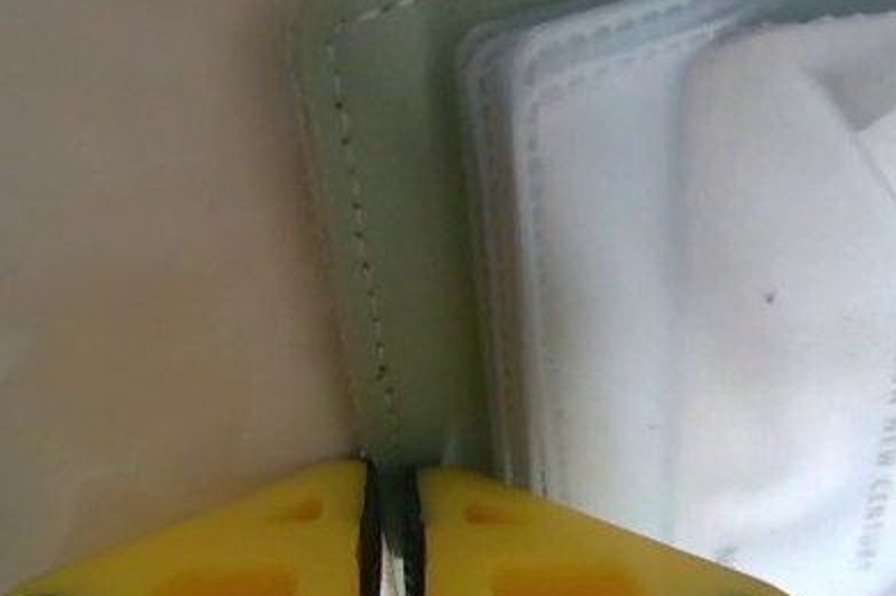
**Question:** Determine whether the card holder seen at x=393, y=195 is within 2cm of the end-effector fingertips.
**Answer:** nope

